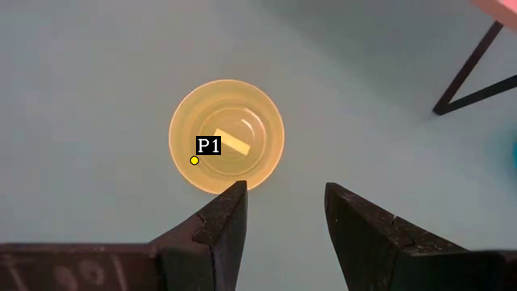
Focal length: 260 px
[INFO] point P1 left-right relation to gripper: left
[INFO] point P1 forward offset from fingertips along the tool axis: 16.7 centimetres
